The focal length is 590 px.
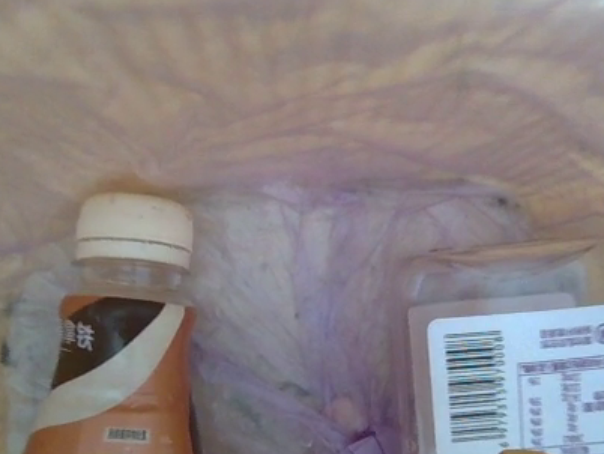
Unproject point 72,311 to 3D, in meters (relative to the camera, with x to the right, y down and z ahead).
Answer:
(-0.061, 0.023, 0.155)

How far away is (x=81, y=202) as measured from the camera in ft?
0.509

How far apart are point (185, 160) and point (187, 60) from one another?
0.054m

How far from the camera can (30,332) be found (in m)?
0.182

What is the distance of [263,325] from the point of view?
0.183 meters

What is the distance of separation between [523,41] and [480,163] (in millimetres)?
72

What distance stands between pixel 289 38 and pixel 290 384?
12.5cm

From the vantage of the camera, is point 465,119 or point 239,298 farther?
point 239,298

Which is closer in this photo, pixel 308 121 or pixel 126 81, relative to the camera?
pixel 126 81

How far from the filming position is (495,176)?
0.569 feet

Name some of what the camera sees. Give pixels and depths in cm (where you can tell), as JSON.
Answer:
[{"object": "clear white-labelled bottle", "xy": [537, 399]}, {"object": "brown-labelled white-capped bottle", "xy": [119, 399], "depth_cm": 14.7}]

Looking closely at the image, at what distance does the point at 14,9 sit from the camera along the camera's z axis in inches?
2.73

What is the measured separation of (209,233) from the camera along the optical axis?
18.2 cm

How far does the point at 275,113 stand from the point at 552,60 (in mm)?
48

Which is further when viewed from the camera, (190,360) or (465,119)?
(190,360)

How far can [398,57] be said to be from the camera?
0.091m

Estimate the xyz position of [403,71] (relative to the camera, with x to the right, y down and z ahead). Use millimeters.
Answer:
(16, -25, 97)

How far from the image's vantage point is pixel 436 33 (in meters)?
0.084
